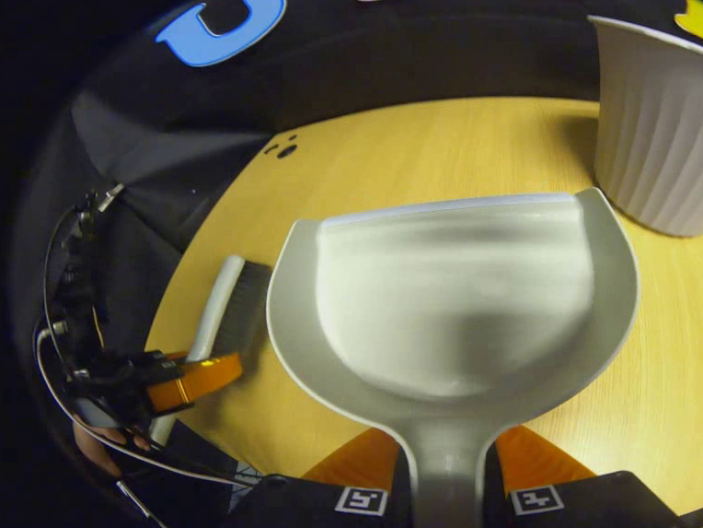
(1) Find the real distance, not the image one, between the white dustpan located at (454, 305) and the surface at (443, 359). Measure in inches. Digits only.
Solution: 1.4
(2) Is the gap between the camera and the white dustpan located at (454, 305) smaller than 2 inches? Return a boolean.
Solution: false
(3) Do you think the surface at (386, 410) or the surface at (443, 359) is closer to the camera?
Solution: surface at (386, 410)
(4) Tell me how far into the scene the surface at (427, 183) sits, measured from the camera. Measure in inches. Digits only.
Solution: 14.5
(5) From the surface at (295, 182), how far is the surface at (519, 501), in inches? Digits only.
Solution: 21.8
